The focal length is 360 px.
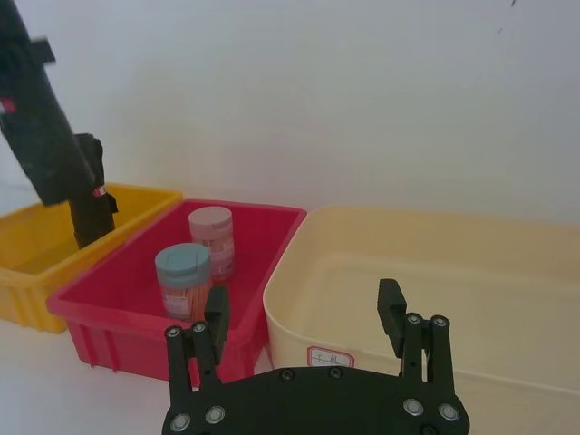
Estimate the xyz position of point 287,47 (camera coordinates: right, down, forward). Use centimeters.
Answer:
(-0.5, -21.0, 43.8)

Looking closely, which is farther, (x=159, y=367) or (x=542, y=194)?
(x=542, y=194)

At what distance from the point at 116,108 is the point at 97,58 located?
7.5cm

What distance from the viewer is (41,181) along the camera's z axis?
1.008 feet

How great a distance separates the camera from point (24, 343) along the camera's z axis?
343 millimetres

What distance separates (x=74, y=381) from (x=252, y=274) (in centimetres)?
21.1

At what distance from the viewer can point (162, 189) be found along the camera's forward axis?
0.52 metres

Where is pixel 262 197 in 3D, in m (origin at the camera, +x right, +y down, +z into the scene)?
(-0.045, -0.032, 0.555)

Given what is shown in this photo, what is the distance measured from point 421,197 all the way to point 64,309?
0.41 metres

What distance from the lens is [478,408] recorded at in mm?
227

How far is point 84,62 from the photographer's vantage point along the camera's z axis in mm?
548

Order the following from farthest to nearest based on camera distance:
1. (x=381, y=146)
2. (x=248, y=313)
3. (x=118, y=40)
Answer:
(x=118, y=40), (x=381, y=146), (x=248, y=313)

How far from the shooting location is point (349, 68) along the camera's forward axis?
42.1 centimetres

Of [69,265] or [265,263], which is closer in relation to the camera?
[69,265]

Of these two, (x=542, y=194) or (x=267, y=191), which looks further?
(x=267, y=191)

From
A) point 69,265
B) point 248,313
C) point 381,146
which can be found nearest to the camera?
point 248,313

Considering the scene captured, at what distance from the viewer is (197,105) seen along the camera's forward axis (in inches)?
20.63

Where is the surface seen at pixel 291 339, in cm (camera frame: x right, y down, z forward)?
(0.0, 8.3, 24.4)

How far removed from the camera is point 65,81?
1.894 ft

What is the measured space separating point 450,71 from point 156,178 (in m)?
0.47

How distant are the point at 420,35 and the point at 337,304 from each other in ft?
1.00

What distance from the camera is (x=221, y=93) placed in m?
0.50

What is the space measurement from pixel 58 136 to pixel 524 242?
0.49m
